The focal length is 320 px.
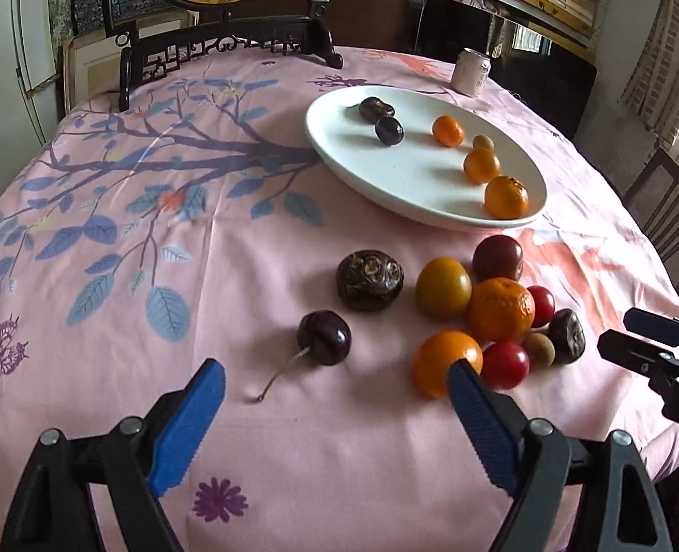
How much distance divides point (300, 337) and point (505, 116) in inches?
20.10

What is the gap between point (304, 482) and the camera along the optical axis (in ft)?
0.42

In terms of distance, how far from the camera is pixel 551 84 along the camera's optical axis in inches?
51.33

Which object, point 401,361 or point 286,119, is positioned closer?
point 401,361

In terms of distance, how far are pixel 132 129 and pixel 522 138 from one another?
55.7cm

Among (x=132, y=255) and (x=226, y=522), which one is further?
(x=132, y=255)

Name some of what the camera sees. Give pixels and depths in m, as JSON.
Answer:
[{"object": "cherry", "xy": [323, 337], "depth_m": 0.157}]

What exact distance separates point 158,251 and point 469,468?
240 millimetres

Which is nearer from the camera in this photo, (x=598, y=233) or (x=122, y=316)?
(x=122, y=316)

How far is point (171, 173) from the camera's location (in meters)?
0.25

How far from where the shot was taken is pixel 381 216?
0.25 metres

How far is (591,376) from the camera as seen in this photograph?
0.591ft

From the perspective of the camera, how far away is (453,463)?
0.14m

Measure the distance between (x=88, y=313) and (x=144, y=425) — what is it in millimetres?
149

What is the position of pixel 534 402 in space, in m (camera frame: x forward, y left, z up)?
(0.167, -0.127, -0.082)

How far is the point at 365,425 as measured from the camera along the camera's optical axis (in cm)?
15.1

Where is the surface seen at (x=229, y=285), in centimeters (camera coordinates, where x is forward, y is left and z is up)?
(19.1, 6.9, -0.6)

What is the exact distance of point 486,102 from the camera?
0.49 meters
